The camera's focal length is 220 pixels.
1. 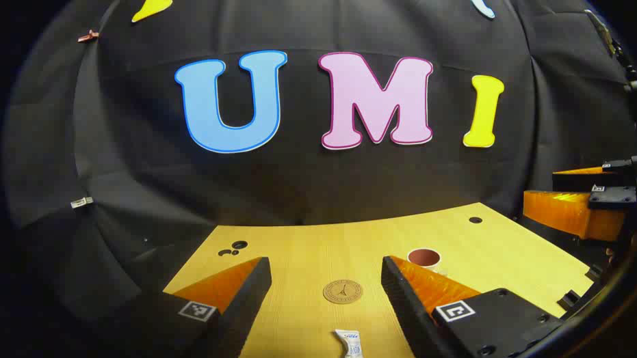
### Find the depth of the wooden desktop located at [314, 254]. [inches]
24.1 inches

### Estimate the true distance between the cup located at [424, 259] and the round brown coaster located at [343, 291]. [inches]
8.1 inches

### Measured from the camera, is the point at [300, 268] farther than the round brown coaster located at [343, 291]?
yes

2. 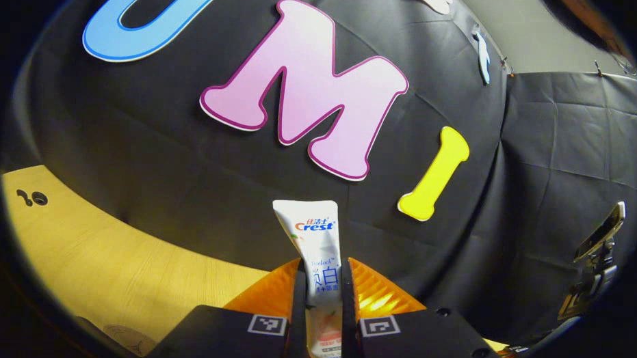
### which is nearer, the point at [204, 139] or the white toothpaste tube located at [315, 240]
the white toothpaste tube located at [315, 240]

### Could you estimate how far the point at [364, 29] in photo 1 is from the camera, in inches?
19.1 inches

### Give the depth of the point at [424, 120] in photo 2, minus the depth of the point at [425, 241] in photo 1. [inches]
-4.6 inches

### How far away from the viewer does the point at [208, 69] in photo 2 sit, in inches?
11.4 inches

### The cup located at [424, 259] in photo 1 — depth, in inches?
16.8 inches

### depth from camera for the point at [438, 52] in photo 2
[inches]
18.5 inches

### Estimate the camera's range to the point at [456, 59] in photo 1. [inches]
20.4 inches

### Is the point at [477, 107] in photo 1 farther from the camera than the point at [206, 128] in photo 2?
yes

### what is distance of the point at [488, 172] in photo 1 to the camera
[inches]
27.7 inches

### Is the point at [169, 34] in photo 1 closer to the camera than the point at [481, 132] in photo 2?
yes

